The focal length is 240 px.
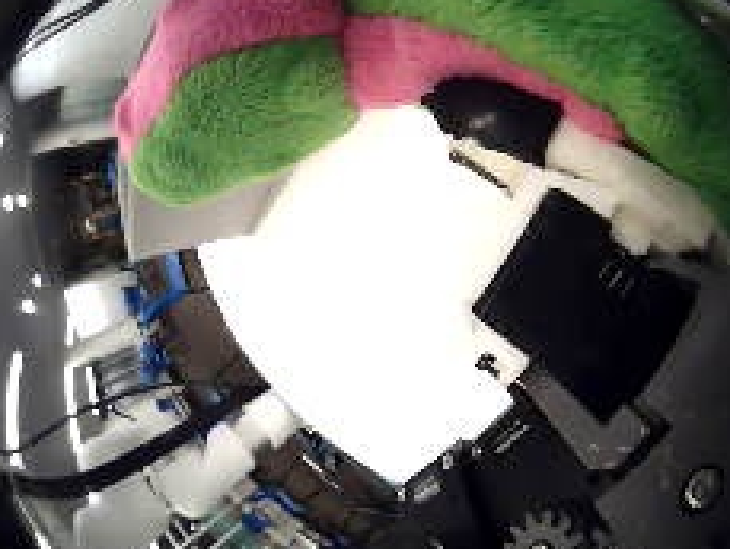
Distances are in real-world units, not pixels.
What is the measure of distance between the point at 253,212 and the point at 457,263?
9.34 inches

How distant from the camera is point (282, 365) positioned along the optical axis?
0.363 metres

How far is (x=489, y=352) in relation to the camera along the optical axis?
17.4 cm

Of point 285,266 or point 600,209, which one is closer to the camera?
point 600,209

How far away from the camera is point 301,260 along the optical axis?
0.275m

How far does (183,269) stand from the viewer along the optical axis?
1605mm

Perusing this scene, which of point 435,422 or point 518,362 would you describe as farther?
point 435,422

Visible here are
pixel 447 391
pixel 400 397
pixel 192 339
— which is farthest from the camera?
pixel 192 339

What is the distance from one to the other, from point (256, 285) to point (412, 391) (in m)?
0.262

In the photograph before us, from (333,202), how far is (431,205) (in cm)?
10.0

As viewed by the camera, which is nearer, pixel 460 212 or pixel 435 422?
pixel 460 212

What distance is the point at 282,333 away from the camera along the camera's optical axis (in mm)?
337

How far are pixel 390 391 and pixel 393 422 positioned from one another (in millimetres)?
51

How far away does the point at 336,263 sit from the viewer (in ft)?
0.806

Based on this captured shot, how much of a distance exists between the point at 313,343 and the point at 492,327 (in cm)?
22.0

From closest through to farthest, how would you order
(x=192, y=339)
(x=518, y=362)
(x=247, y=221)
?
(x=518, y=362)
(x=247, y=221)
(x=192, y=339)

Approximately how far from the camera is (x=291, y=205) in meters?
0.264

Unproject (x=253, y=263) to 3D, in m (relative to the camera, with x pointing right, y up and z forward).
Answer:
(-0.162, 0.017, 0.336)

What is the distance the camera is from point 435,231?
181mm

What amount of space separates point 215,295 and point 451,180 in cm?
48.5

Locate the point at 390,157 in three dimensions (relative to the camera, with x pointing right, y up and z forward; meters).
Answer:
(0.020, 0.096, 0.187)

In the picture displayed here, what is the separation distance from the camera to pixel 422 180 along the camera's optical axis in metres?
0.176

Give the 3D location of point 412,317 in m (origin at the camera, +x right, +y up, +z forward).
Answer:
(0.042, -0.038, 0.209)
